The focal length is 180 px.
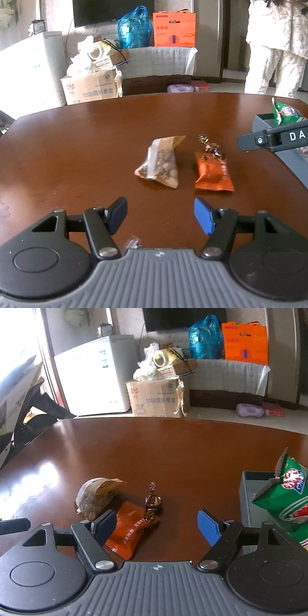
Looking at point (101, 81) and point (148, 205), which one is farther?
point (101, 81)

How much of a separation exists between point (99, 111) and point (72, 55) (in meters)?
1.953

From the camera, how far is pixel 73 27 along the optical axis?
5.184 feet

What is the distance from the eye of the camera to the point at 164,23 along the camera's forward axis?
137.3 cm

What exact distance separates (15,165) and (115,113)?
284 mm

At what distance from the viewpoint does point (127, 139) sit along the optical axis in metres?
0.347

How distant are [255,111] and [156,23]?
59.95 inches

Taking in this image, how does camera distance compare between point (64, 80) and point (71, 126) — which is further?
point (64, 80)

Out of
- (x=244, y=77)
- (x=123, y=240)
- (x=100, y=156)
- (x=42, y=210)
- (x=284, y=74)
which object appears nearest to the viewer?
(x=123, y=240)

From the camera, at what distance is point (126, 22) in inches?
55.13

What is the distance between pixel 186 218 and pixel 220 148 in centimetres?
16.2

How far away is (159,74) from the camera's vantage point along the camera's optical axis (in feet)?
5.663

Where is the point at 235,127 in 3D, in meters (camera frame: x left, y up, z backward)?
(-0.187, 0.061, -0.367)

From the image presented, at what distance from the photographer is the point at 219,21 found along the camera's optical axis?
1.638 m

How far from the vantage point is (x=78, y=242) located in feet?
0.600

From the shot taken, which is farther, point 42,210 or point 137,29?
point 137,29

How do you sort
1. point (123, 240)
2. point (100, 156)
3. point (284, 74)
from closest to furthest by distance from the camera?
point (123, 240) < point (100, 156) < point (284, 74)

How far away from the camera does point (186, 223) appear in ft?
0.657

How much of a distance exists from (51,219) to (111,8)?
7.385ft

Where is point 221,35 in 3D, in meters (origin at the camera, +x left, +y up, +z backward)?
(-0.867, 1.550, -1.760)

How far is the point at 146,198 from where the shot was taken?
0.771 ft

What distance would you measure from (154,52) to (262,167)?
1671 millimetres

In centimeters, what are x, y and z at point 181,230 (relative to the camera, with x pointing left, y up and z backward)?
(-3.3, -9.1, -19.3)
